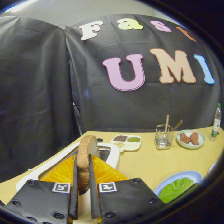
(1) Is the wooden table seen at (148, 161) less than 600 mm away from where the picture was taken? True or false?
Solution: True
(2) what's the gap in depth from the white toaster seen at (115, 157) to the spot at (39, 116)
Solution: 311 mm
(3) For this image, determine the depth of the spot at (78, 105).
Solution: 855 mm
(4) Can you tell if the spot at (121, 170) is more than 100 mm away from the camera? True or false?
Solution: True
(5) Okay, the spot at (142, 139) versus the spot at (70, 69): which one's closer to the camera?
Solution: The spot at (142, 139)
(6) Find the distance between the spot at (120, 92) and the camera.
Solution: 781 mm
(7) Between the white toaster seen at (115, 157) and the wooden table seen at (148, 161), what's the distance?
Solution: 260 mm
